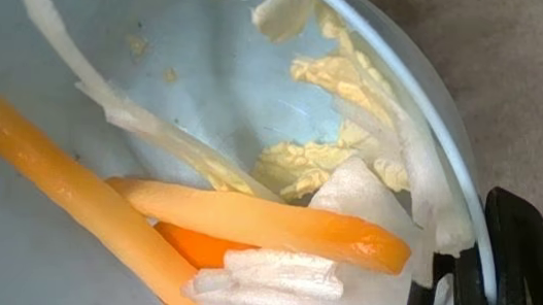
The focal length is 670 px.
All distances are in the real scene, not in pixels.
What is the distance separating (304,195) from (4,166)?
6.6 centimetres

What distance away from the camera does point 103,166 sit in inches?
6.40

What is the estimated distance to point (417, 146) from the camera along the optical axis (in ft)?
0.41

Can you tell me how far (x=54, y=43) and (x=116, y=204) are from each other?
34 mm

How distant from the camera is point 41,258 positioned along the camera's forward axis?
168 mm

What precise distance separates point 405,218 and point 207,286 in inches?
1.82

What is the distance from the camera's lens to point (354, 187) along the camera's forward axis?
129mm

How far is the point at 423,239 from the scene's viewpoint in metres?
0.12

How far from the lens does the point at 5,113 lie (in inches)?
6.02

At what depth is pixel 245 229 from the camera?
137 millimetres

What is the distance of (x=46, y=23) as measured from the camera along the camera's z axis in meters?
0.14

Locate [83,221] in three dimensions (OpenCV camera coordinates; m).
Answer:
(-0.038, 0.015, 0.152)

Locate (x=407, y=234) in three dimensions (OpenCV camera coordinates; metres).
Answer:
(0.026, 0.016, 0.127)

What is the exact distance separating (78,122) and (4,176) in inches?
0.81

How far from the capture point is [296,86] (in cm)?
14.4

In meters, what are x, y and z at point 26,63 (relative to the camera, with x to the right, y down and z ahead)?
(-0.047, -0.017, 0.151)

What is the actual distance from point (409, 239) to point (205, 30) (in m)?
0.06

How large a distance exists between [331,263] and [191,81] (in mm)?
50
